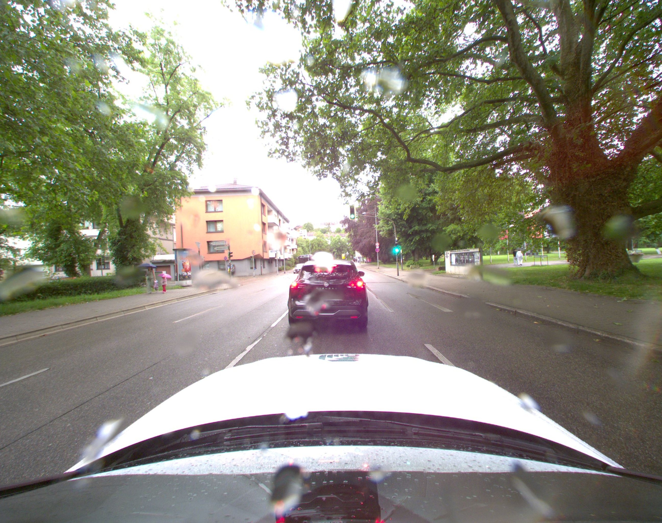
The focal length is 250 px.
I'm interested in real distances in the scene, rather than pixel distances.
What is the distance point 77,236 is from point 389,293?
2440 centimetres

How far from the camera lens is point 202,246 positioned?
33.6 metres

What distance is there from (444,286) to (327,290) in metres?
9.69

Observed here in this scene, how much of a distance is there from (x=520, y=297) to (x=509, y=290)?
1631mm

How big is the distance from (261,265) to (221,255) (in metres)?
5.35

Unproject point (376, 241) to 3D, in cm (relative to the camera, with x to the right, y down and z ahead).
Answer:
(772, -350, 4738)

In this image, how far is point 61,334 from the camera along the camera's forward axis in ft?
21.8

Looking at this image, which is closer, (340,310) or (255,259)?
(340,310)

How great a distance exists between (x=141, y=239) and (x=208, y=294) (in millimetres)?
7269

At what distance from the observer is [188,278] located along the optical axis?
69.3 ft

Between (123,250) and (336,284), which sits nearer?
(336,284)

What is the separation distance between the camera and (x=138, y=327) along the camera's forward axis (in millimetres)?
6845

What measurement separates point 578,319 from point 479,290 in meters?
4.83

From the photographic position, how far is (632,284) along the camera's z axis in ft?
25.6

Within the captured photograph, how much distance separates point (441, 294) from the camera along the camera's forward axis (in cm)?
1103

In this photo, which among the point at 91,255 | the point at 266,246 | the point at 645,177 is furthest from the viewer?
the point at 266,246

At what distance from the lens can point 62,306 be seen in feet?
33.4

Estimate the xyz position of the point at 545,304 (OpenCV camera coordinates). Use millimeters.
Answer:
(5969, 1258, 7047)

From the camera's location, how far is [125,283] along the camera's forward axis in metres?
17.0

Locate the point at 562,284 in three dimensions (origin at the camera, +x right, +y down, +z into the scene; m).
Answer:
(8.42, 0.90, 9.19)

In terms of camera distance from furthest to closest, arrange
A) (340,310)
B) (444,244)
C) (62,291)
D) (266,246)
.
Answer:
(266,246) → (444,244) → (62,291) → (340,310)

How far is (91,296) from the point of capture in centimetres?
1227

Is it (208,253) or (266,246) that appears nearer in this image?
(208,253)
